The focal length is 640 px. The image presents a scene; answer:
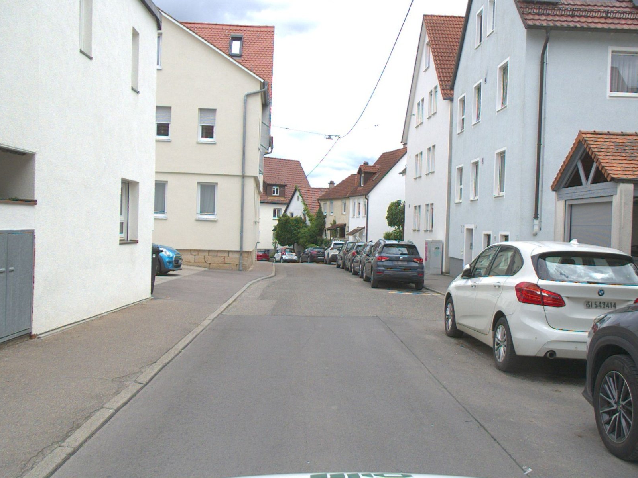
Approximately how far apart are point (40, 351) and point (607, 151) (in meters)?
12.1

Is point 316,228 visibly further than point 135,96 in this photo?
Yes

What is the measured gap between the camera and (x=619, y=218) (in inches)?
527

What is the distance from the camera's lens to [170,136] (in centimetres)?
2654

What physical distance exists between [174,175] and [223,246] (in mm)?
3423

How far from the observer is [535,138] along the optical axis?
18934 mm

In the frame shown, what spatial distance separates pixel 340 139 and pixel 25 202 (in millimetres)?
30690

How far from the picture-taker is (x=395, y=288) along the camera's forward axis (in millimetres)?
21173

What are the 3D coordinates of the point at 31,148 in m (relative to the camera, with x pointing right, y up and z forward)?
(-3.58, 1.08, 8.04)

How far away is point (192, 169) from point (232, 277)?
19.0 feet

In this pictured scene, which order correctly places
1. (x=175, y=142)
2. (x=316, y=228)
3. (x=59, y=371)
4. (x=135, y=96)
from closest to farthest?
(x=59, y=371) < (x=135, y=96) < (x=175, y=142) < (x=316, y=228)

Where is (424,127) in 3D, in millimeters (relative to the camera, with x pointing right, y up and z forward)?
(5659, 5678, 34250)

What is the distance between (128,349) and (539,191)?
14.2 meters

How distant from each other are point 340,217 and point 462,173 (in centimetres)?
3759

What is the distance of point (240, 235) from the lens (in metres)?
26.8

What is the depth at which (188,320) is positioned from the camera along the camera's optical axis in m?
11.2

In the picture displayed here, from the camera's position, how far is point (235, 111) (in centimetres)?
2655

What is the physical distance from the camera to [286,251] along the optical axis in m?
65.7

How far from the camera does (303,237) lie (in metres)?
68.7

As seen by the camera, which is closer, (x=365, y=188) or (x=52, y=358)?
(x=52, y=358)

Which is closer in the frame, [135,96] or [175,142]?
[135,96]

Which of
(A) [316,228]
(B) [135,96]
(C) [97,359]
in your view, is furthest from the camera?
(A) [316,228]

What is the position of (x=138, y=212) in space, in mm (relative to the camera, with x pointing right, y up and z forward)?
(-3600, 503, 12866)
